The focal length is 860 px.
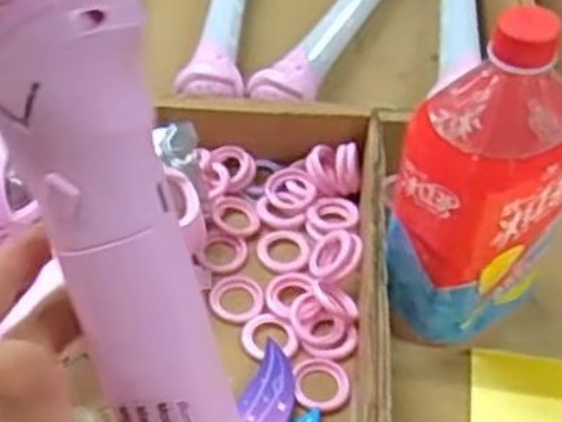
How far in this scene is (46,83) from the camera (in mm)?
210

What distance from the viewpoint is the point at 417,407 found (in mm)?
559

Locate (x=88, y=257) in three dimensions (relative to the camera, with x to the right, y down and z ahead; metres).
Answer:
(-0.052, 0.013, 0.231)

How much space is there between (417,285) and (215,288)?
0.451ft

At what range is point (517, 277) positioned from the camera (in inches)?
21.70

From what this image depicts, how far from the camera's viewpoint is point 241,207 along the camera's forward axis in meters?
0.648

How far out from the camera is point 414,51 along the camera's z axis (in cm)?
75.8

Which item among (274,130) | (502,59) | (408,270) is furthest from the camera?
(274,130)

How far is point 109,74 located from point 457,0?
0.609 m

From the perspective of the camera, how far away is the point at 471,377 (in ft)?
1.860

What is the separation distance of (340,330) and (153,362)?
0.347m

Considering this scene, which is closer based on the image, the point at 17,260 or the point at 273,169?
the point at 17,260

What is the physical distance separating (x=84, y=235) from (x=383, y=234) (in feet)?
1.187

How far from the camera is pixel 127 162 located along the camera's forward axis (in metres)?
0.228

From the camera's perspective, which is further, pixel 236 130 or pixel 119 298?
pixel 236 130

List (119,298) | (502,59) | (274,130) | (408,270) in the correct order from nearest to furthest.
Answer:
1. (119,298)
2. (502,59)
3. (408,270)
4. (274,130)

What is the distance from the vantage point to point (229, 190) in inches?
25.69

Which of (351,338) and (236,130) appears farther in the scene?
(236,130)

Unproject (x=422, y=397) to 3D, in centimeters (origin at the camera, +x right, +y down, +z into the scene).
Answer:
(9.0, 12.0, 56.5)

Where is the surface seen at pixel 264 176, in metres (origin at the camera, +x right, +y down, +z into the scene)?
(-0.013, -0.026, 0.672)

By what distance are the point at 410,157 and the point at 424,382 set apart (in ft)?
0.530

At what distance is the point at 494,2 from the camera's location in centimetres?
75.5

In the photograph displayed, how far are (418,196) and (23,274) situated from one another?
0.993 feet
